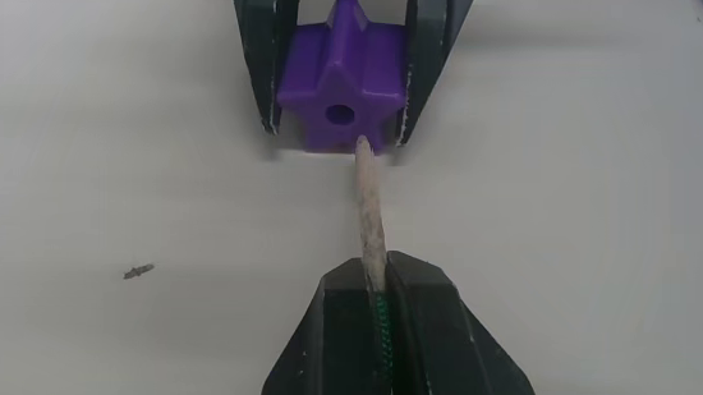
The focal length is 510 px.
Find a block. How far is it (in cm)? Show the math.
Position in the image: (343, 91)
Edges: (285, 71), (404, 71)
Apparent size = 404 - 285 = 119 px
Physical size: about 3.2 cm
Depth = focal length * physical size / apparent size = 510 * 3.2 / 119 = 13.7 cm
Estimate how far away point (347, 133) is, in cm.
14.2
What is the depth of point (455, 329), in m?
0.07
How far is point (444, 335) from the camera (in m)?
0.07
